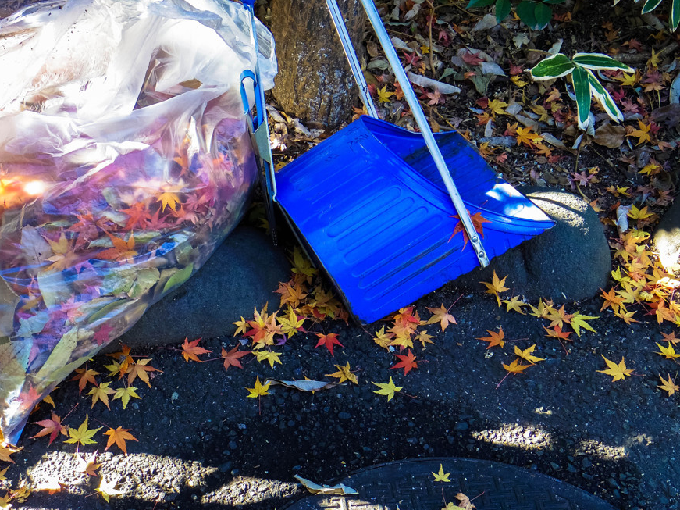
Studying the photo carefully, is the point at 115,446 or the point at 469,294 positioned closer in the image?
the point at 115,446

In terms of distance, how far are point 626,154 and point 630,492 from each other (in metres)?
1.70

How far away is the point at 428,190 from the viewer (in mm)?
2042

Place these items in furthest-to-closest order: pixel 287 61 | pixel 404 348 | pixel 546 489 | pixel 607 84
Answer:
pixel 607 84 → pixel 287 61 → pixel 404 348 → pixel 546 489

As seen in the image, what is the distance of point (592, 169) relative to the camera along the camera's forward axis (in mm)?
2851

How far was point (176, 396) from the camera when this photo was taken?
6.62 feet

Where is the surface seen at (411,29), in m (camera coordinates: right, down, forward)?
(0.38, -1.19, 3.12)

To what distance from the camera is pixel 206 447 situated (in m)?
1.90

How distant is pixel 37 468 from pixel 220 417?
57 cm

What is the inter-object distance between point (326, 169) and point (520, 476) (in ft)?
3.97

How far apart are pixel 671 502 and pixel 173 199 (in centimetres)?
184

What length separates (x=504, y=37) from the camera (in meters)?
3.15

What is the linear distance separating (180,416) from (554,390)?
130cm

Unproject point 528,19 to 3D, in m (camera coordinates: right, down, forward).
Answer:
(0.86, -1.07, 2.66)

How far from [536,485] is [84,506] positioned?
4.51 feet

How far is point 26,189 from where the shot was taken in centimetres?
180

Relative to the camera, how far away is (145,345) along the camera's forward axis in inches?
83.9

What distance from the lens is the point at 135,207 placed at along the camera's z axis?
1898 mm

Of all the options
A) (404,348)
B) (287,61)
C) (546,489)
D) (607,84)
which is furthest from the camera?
(607,84)

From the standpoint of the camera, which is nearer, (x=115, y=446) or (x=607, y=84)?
(x=115, y=446)

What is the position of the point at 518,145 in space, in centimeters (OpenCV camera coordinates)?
(88, -54, 291)

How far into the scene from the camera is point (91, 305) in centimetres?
189

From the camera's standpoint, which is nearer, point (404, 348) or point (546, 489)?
point (546, 489)
